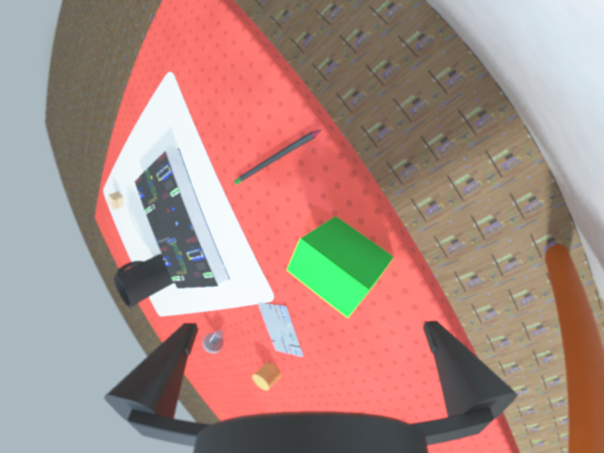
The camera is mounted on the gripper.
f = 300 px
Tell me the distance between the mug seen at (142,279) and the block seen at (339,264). The 3D distance between the mug seen at (142,279) and the block seen at (339,264) comes to 0.411 metres.
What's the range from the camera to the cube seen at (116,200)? The camera is separated from the cube seen at (116,200) by 0.573 metres.
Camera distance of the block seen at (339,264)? From the viewpoint of this photo, the block seen at (339,264) is 0.237 metres away.
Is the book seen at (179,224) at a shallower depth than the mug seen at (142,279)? Yes
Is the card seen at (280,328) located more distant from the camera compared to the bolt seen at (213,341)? No
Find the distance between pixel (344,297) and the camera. Judging by eye, pixel (344,297) is 0.241 metres from the camera.
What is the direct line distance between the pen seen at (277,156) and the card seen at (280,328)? In the real scene, the pen seen at (277,156) and the card seen at (280,328) are separated by 0.237 metres, point to point.
